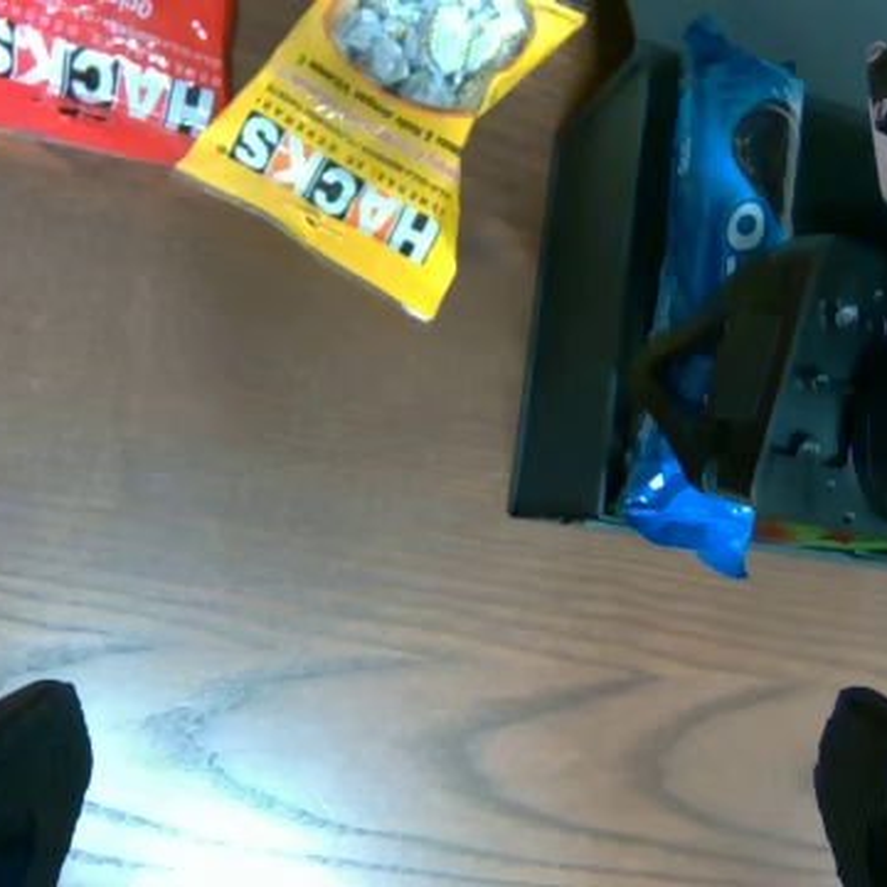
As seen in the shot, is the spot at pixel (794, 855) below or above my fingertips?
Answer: Below.
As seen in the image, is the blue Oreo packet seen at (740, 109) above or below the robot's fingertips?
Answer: Above.
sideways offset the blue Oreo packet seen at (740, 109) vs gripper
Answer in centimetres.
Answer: Right: 9.7 centimetres.
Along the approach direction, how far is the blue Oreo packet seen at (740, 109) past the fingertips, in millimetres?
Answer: 215 millimetres.
